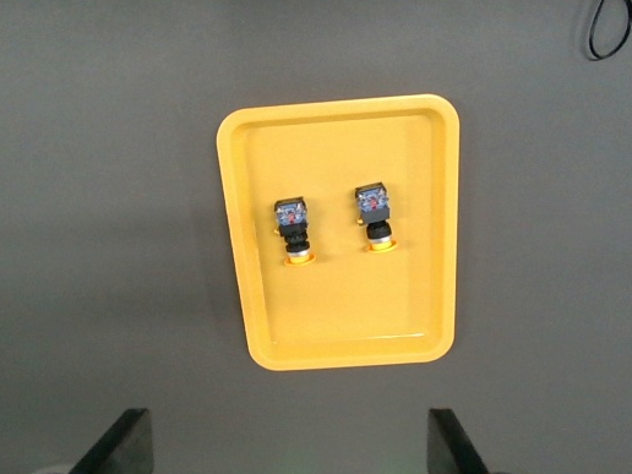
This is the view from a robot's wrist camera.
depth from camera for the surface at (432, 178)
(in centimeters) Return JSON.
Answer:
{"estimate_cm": 56.3}
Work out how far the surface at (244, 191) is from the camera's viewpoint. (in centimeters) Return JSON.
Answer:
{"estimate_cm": 56.0}
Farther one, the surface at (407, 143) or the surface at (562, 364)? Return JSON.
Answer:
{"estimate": "surface at (562, 364)"}
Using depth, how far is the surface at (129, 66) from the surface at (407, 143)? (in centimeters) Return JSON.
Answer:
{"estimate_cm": 32.5}
